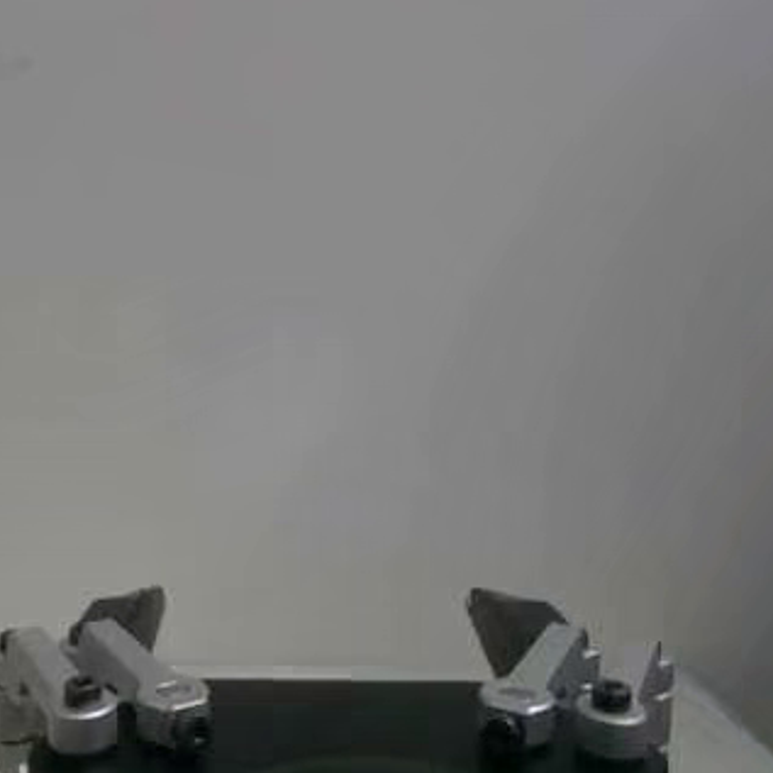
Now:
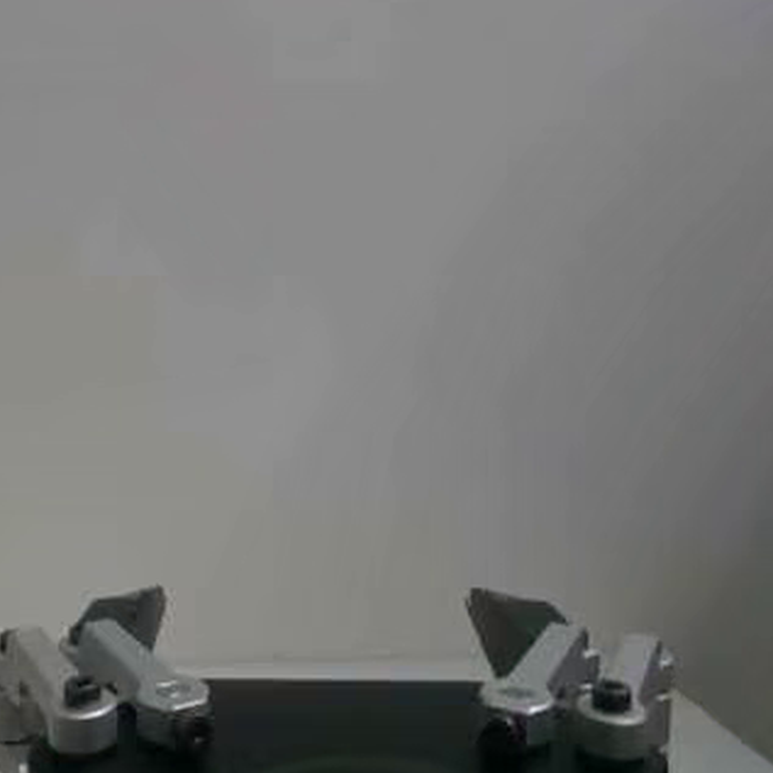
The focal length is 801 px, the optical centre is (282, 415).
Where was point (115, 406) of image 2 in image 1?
[149, 394]
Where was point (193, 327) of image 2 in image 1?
[230, 314]
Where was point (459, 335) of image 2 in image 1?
[513, 326]
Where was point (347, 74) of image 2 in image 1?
[400, 40]
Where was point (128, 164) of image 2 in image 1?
[163, 139]
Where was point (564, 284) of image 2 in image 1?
[630, 272]
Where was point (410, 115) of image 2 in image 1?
[468, 86]
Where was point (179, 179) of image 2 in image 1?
[217, 155]
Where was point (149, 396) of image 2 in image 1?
[184, 385]
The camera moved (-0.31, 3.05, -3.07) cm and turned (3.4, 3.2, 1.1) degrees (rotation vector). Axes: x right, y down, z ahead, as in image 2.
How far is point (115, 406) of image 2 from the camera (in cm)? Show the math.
Match in image 1: (149, 394)
Lens distortion: small
Corrected for the turn = (149, 394) rotated by (-3.4, -3.2, -1.1) degrees = (103, 445)
Parallax in y = 445 - 406 = 39 px
Pixels from centre = 445 - 415 = 30 px
Depth = (focal length * move down - pixels from centre * move ahead) / parallax = (801 * 3.05 - 30 * (-3.07)) / 39 = (2443.05 - (-92.1)) / 39 = 2535.15 / 39 = 65.0 cm
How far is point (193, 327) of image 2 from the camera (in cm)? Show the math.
Match in image 1: (230, 314)
Lens distortion: small
Corrected for the turn = (230, 314) rotated by (-3.4, -3.2, -1.1) degrees = (184, 363)
Parallax in y = 363 - 327 = 36 px
Pixels from centre = 363 - 415 = -52 px
Depth = (focal length * move down - pixels from centre * move ahead) / parallax = (801 * 3.05 - (-52) * (-3.07)) / 36 = (2443.05 - 159.64) / 36 = 2283.41 / 36 = 63.4 cm
